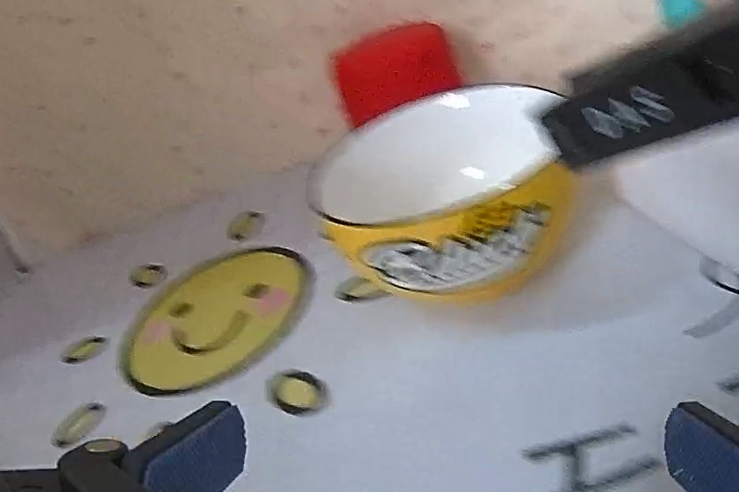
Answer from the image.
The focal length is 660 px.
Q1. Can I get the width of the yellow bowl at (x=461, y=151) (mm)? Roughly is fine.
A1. That'd be about 99 mm.

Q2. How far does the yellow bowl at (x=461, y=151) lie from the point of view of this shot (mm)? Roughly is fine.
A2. The camera is 314 mm from the yellow bowl at (x=461, y=151).

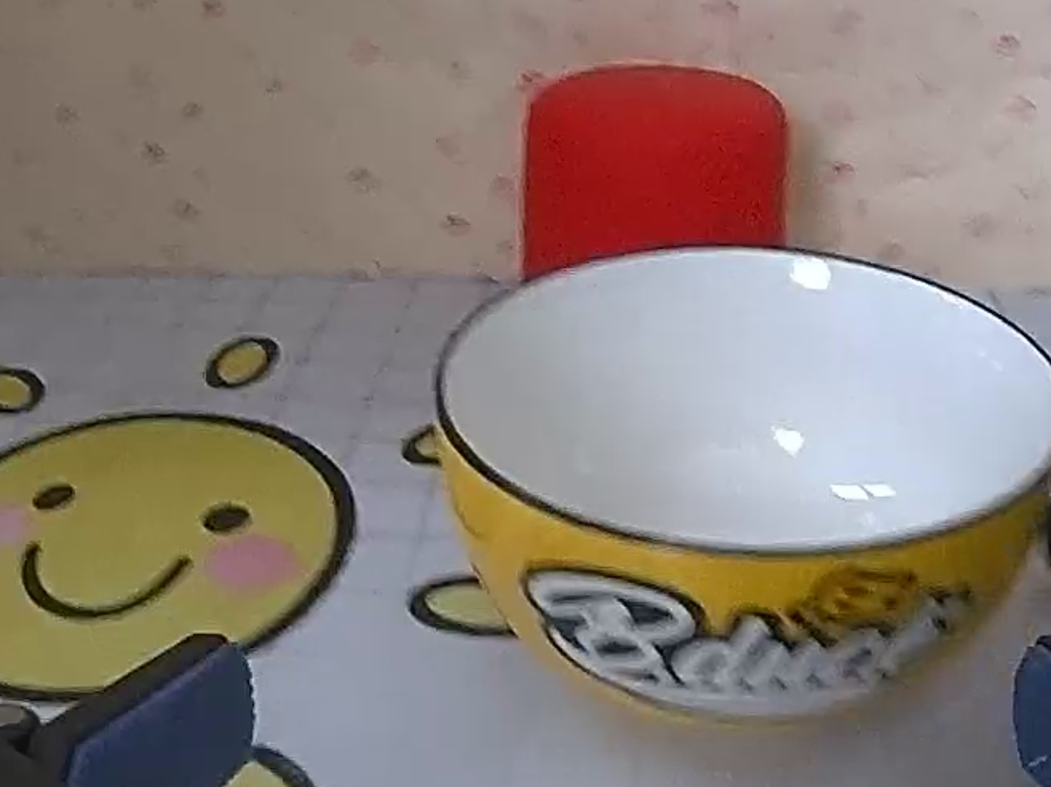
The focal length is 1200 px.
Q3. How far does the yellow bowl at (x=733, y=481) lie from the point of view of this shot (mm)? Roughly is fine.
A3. The camera is 253 mm from the yellow bowl at (x=733, y=481).

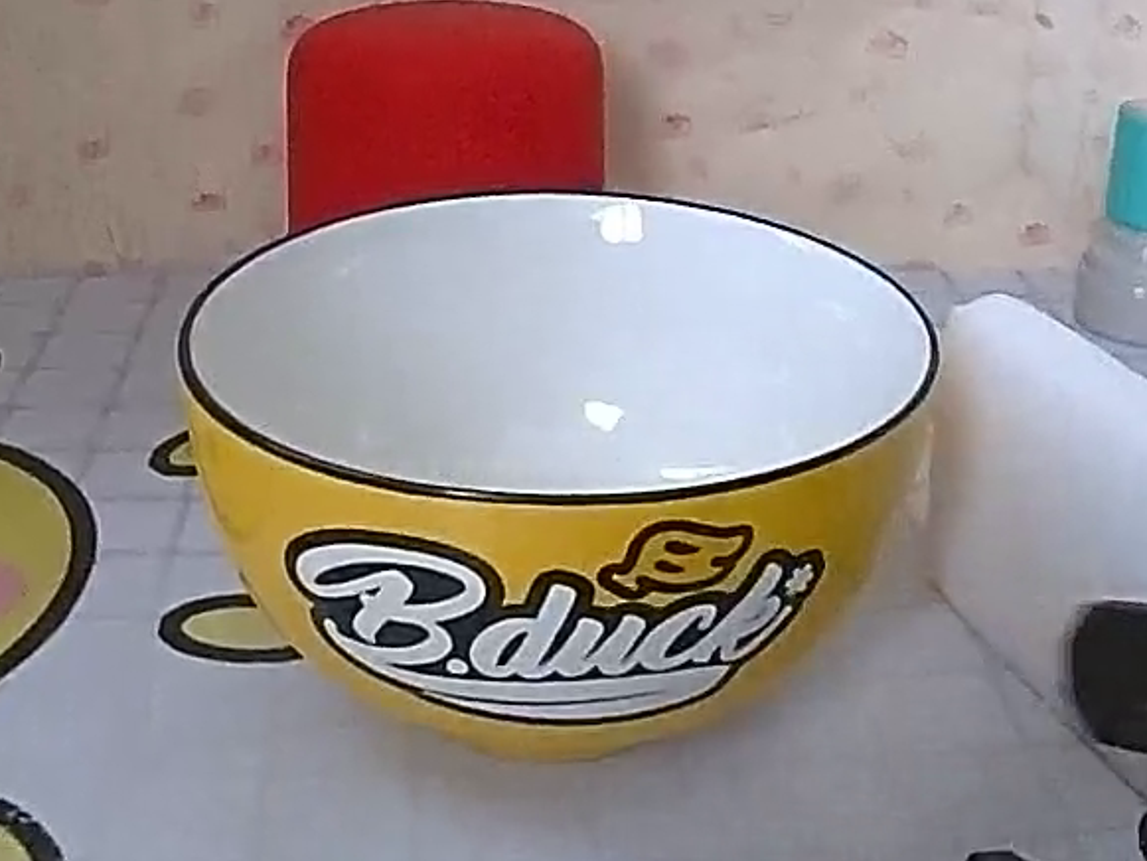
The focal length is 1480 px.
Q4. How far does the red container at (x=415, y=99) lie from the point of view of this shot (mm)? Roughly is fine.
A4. The camera is 323 mm from the red container at (x=415, y=99).

